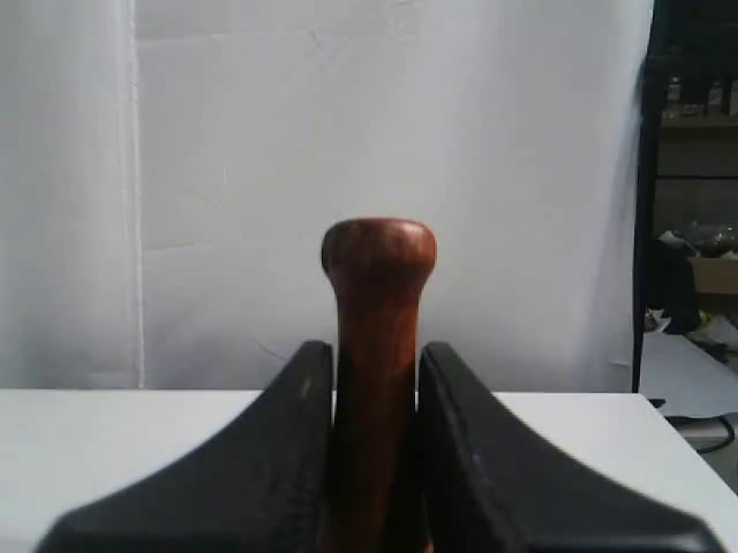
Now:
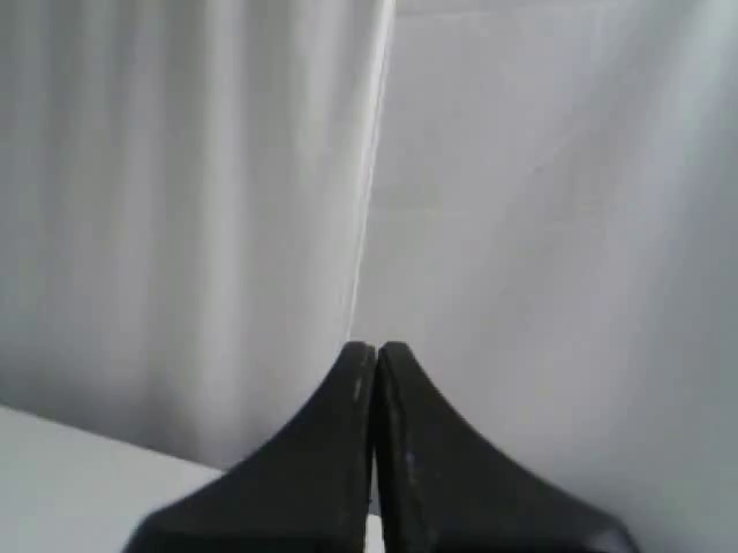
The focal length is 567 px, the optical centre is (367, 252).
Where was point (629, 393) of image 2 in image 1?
[446, 205]
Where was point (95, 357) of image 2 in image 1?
out of view
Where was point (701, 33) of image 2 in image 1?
out of view
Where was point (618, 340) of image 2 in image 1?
[432, 150]
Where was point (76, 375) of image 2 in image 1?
out of view
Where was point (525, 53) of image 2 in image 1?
out of view
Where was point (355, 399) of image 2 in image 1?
on the gripper
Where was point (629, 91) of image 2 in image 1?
out of view
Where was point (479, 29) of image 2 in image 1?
out of view
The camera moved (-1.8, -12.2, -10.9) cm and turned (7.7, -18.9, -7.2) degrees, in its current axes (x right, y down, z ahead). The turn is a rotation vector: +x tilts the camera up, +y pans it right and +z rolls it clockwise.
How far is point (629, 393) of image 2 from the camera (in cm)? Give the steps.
Same point in image 1: (446, 205)
Lens distortion: small
With the camera's turn undone = (446, 205) rotated by (-7.7, 18.9, 7.2) degrees = (654, 305)
Shift in y = 305 − 393 = -88 px
Pixels from centre = 305 − 252 = 53 px
Depth = (focal length × move down − pixels from centre × move ahead) ÷ shift = (567 × (-12.2) − 53 × (-10.9)) ÷ (-88) = (-6917.4 − (-577.7)) ÷ (-88) = -6339.7 ÷ (-88) = 72.0 cm
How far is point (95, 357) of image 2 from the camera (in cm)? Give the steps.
Same point in image 1: out of view, so can't triangulate
Depth ≈ 98.5 cm
